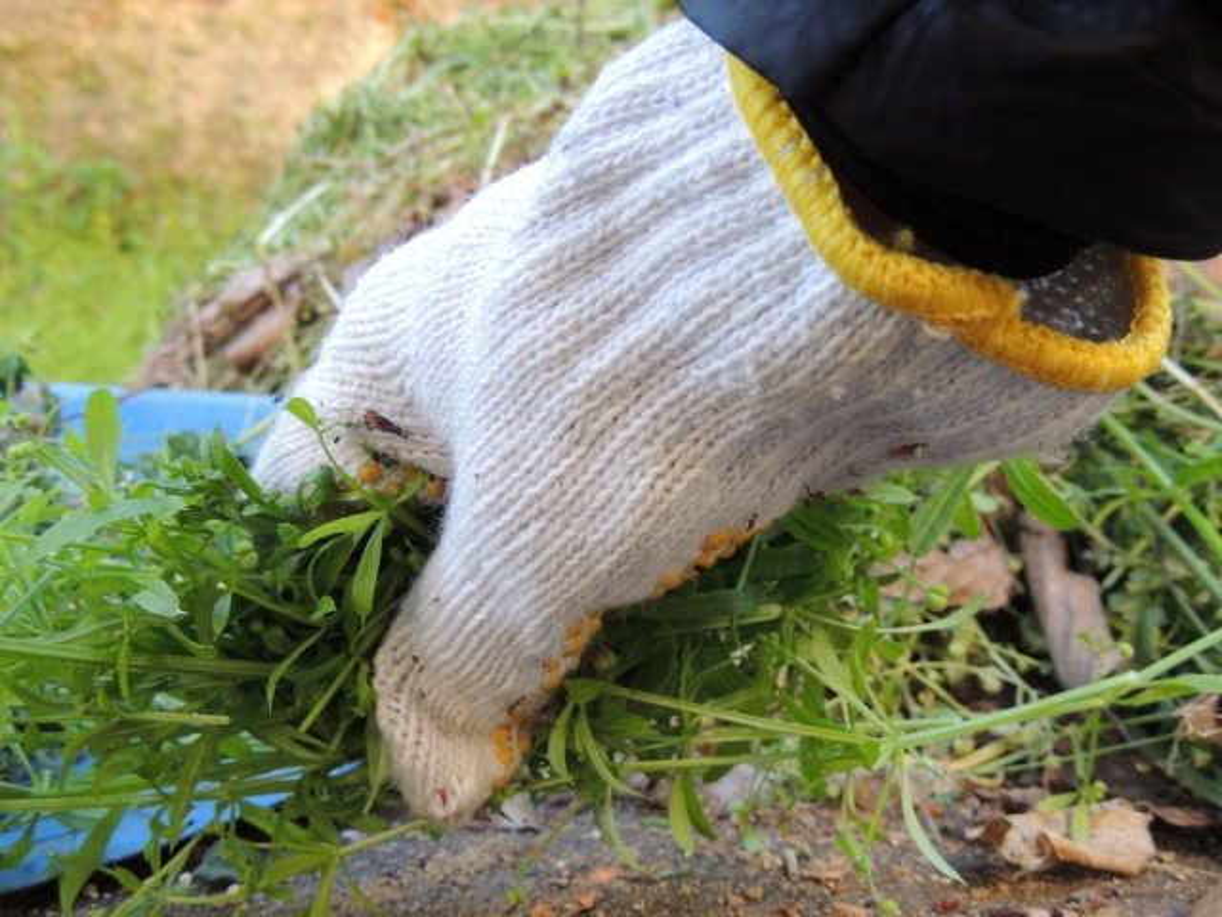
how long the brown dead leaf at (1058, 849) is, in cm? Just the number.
4.9
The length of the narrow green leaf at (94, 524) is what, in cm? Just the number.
3.8
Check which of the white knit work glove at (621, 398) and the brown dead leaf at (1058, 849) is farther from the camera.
brown dead leaf
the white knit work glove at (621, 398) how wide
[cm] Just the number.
9.5
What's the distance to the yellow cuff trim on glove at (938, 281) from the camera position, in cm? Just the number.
34.5
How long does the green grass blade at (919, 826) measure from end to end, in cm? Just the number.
3.4
